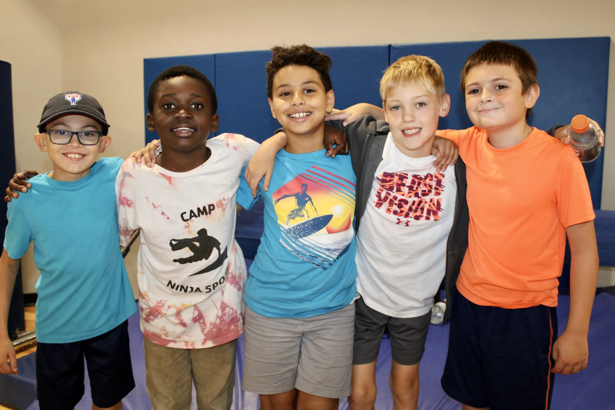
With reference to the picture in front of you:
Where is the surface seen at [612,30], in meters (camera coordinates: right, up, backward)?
(2.18, 1.24, -2.71)

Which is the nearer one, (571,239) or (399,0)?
(571,239)

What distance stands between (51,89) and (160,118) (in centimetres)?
354

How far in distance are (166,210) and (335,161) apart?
2.03 feet

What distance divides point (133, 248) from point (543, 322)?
3.76 metres

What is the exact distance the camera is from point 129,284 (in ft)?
4.92

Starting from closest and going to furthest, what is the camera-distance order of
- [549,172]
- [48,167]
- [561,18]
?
[549,172] < [561,18] < [48,167]

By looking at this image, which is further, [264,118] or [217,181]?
[264,118]

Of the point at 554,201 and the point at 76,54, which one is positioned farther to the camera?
the point at 76,54

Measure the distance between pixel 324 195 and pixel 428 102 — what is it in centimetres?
49

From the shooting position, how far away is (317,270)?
1301 millimetres

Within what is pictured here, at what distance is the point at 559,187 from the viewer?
3.91ft

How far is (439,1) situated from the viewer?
2.96 metres

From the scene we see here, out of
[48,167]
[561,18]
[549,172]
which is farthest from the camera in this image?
[48,167]

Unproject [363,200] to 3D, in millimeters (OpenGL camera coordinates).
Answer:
(198, 18, -1336)

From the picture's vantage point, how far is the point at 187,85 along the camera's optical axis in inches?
52.8

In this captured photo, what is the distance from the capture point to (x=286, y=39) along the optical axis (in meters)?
3.34

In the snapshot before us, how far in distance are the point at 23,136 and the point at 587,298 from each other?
448 centimetres

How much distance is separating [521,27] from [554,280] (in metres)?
2.38

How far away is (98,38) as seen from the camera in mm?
3959

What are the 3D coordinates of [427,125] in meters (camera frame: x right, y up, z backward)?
(0.41, 0.27, -1.31)

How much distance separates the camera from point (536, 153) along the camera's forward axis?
4.03 ft

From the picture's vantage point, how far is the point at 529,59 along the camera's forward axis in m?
1.31
